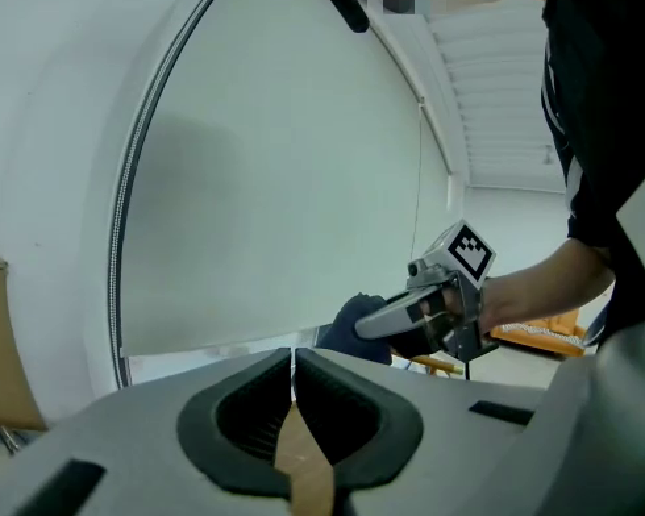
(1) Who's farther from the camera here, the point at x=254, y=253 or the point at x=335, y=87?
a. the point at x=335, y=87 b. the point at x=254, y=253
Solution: a
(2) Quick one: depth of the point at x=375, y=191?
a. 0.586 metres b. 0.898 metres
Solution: b
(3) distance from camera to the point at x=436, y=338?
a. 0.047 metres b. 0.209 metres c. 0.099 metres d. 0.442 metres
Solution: b
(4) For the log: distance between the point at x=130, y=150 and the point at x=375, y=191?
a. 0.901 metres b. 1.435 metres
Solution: a
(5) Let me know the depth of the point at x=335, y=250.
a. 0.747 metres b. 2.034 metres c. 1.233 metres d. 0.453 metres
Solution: a
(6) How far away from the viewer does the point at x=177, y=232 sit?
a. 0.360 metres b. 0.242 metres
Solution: a
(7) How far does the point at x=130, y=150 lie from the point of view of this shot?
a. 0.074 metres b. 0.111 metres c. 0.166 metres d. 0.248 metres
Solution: d
